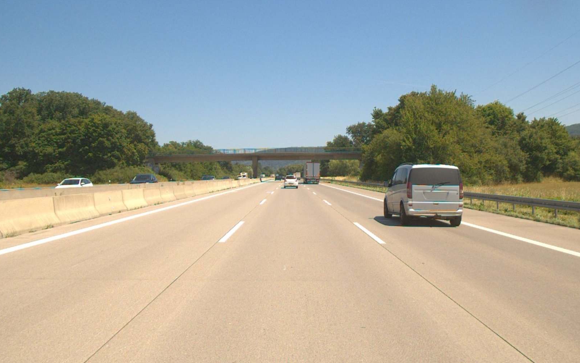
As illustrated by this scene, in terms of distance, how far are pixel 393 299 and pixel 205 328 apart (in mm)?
2544

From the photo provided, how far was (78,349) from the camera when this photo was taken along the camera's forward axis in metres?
5.16

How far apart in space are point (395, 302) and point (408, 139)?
228ft

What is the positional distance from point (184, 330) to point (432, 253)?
7.11 meters

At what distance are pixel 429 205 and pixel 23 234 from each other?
35.6 feet

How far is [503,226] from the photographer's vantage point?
17901 mm

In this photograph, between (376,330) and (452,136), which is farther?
(452,136)

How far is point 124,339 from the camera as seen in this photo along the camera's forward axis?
18.1 feet

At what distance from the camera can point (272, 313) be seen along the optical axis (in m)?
6.53

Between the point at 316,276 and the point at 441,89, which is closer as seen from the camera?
the point at 316,276

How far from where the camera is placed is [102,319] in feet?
20.6

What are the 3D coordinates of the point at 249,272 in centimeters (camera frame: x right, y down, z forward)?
(-63, 135, 919)

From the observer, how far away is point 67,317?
6342 millimetres

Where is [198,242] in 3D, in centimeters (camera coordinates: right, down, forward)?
(-206, 131, 1331)

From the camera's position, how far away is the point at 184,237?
14235 mm

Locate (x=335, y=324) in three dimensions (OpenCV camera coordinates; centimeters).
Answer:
(47, 141, 604)

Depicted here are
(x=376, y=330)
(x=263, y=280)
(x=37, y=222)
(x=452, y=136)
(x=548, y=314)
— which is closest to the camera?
(x=376, y=330)

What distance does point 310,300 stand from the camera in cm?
725

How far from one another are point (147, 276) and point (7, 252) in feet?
13.9

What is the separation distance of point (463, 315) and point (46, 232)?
12127 millimetres

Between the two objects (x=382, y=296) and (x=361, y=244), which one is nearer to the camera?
(x=382, y=296)

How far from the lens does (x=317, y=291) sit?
7774 millimetres

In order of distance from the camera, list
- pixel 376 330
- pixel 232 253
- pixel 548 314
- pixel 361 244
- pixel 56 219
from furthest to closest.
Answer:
pixel 56 219, pixel 361 244, pixel 232 253, pixel 548 314, pixel 376 330
